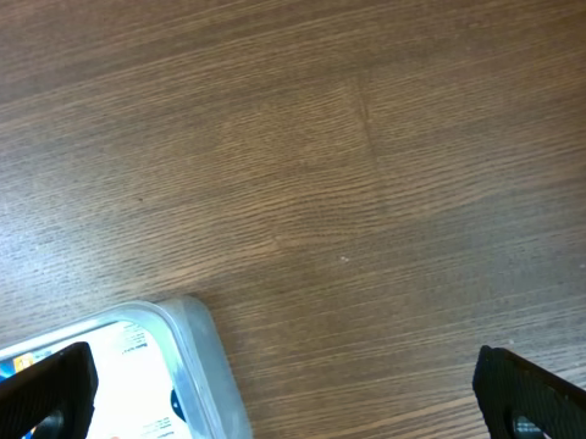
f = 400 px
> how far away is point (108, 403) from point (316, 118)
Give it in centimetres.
20.9
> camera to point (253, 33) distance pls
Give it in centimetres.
26.8
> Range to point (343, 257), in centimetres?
26.0
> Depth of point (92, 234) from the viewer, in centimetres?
26.5
